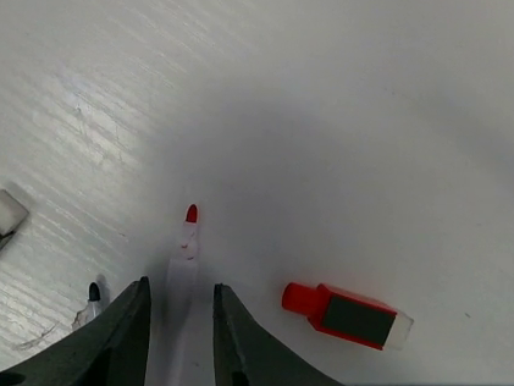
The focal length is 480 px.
- Judging by the image, how wide do you think the red cap is (cm)? Answer in a sentence.
- The red cap measures 1.4 cm across.
- depth from camera for the table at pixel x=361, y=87
(Unit: cm) Answer in a sentence.
- The z-distance from the camera to the table is 14.8 cm.
- What is the distance between the camera and the red-tipped pen (cm)? Answer in a sentence.
- The red-tipped pen appears at a camera distance of 15.3 cm.
